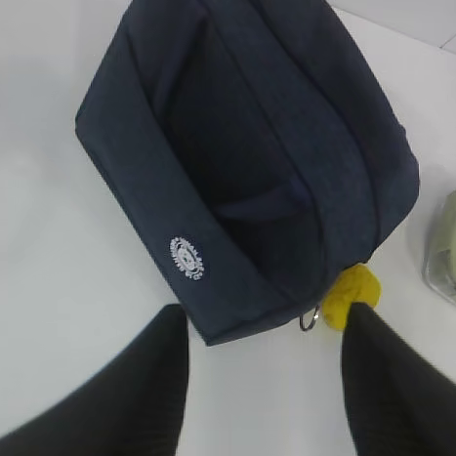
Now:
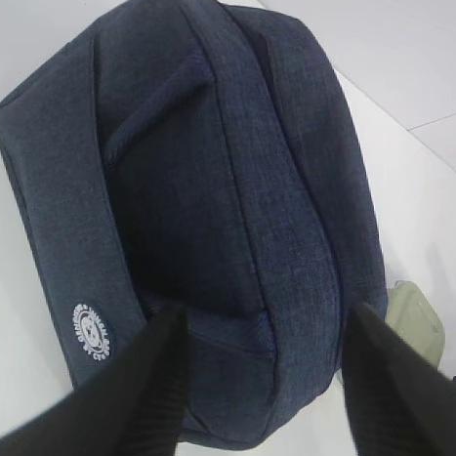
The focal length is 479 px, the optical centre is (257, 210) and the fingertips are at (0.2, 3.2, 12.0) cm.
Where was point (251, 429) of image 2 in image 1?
[316, 276]
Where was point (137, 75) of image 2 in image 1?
[159, 40]
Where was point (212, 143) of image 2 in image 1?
[223, 63]
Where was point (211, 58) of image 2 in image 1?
out of view
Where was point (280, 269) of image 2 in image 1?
[300, 139]
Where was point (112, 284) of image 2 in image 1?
[189, 208]
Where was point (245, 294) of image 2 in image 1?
[277, 165]
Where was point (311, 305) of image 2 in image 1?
[336, 163]
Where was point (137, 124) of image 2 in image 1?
[170, 77]
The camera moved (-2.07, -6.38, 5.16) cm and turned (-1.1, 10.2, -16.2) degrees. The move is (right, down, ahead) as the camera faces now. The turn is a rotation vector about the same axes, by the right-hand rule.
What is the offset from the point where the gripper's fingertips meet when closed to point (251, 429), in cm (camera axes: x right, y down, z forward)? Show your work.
Same point in image 1: (316, 276)
Lens distortion: small
With the camera's turn undone = (316, 276) rotated by (1.1, -10.2, 16.2) degrees = (212, 268)
Parallax in y = 268 − 429 = -161 px
Pixels from centre = 268 − 210 = 58 px
Depth = (focal length × move down − pixels from centre × move ahead) ÷ parallax = (479 × (-6.38) − 58 × 5.16) ÷ (-161) = (-3056.02 − 299.28) ÷ (-161) = -3355.3 ÷ (-161) = 20.8 cm
Right of the camera ≈ -0.3 cm
Down from the camera ≈ 9.4 cm
From the fingertips = (right, down, depth) − fingertips = (-0.3, 9.4, 20.8) − (0.2, 3.2, 12.0) = (-0.5, 6.2, 8.8) cm
Between the fingers? no
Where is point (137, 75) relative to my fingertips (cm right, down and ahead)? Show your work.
Same point in image 1: (159, 40)
Lens distortion: small
With the camera's turn undone = (159, 40) rotated by (1.1, -10.2, 16.2) degrees = (123, -12)
Parallax in y = -12 − 75 = -87 px
Pixels from centre = -12 − 210 = -222 px
Depth = (focal length × move down − pixels from centre × move ahead) ÷ parallax = (479 × (-6.38) − (-222) × 5.16) ÷ (-87) = (-3056.02 − (-1145.52)) ÷ (-87) = -1910.5 ÷ (-87) = 22.0 cm
Right of the camera = (x − centre x) × depth ÷ focal length = (137 − 257) × 22.0 ÷ 479 = -5.5 cm
Down from the camera = (y − centre y) × depth ÷ focal length = (75 − 210) × 22.0 ÷ 479 = -6.2 cm
From the fingertips = (right, down, depth) − fingertips = (-5.5, -6.2, 22.0) − (0.2, 3.2, 12.0) = (-5.7, -9.4, 10.0) cm
Between the fingers? no
